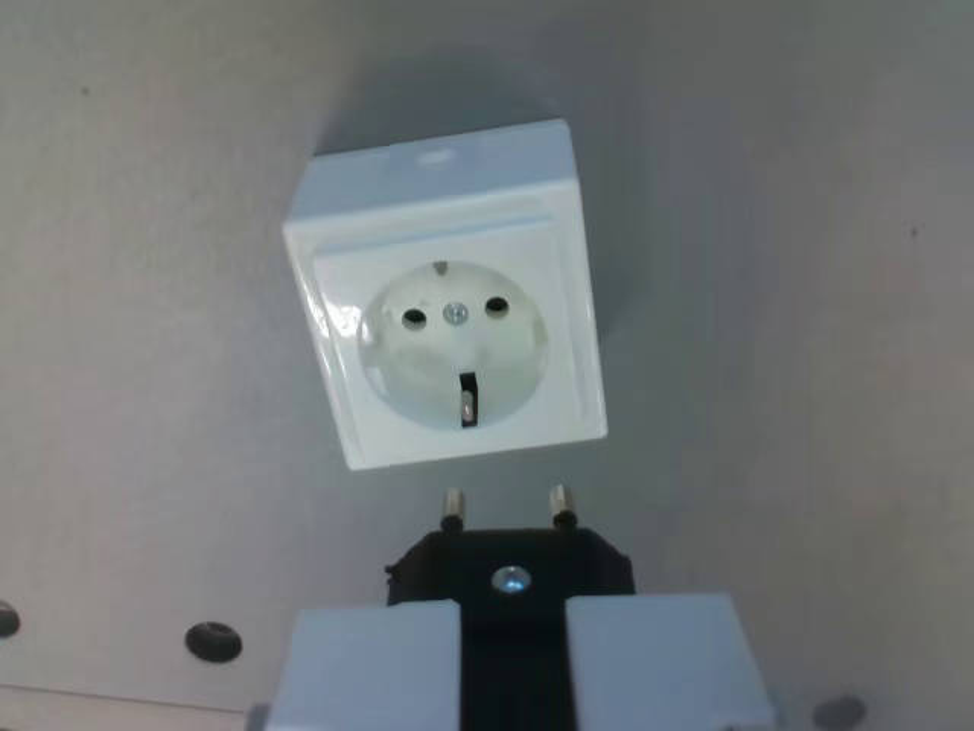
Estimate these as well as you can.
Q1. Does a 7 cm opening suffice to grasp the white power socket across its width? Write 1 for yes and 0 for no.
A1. 1

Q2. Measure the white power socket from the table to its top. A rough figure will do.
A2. 5 cm

